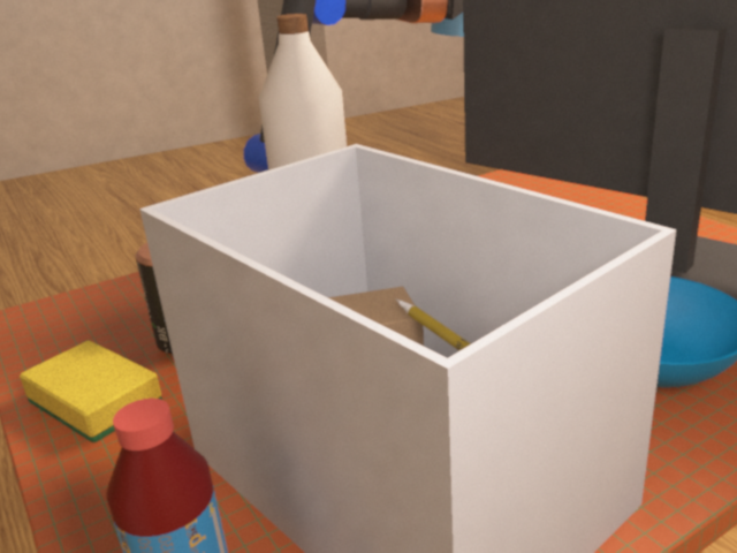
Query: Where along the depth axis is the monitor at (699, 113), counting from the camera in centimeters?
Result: 74.3
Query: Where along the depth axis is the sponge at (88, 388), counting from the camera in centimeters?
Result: 66.4
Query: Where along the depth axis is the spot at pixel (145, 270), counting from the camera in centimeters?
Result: 72.1
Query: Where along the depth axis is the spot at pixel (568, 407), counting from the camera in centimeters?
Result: 40.0
